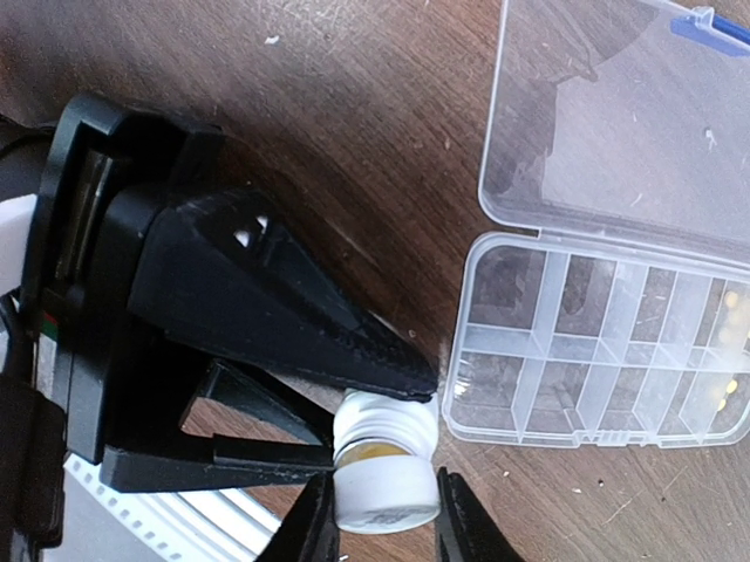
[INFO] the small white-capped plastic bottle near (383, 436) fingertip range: 0.6 inches.
